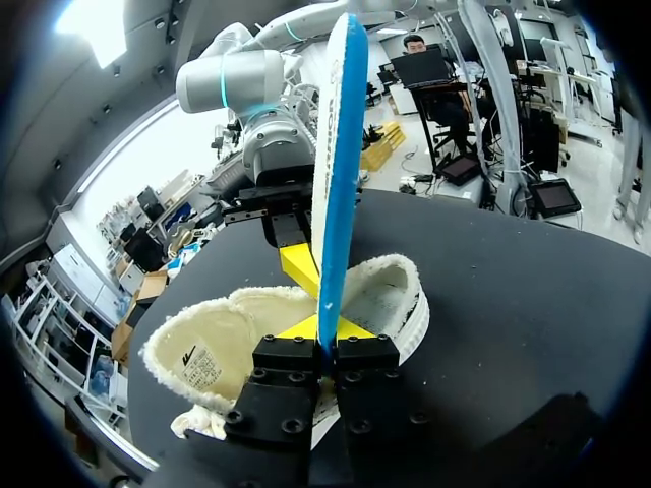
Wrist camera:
- Find the depth of the point at x=401, y=146.
1. 125 centimetres
2. 66 centimetres
3. 237 centimetres
4. 451 centimetres
- 3
- Please estimate how far the point at x=453, y=92 lies from the point at x=156, y=226.
1. 111 centimetres
2. 471 centimetres
3. 967 centimetres
4. 229 centimetres
- 2
- Need to know if the point at x=398, y=179 is further from the camera than the point at x=156, y=226.
1. No
2. Yes
- 1
- whats closer to the camera the point at x=249, y=233 or the point at x=453, y=92
1. the point at x=249, y=233
2. the point at x=453, y=92
- 1
- Does the point at x=185, y=352 lie beyond 6 centimetres of the camera?
1. No
2. Yes
- 2
- Find the distance between the point at x=467, y=179 and the camera.
1. 63 centimetres
2. 31 centimetres
3. 90 centimetres
4. 44 centimetres
- 3
- Can you measure the point at x=467, y=179 to the point at x=401, y=146?
1. 369 centimetres
2. 170 centimetres
- 2
- Kindly provide the distance between the point at x=249, y=233 and the point at x=185, y=352.
1. 37 centimetres
2. 63 centimetres
- 1
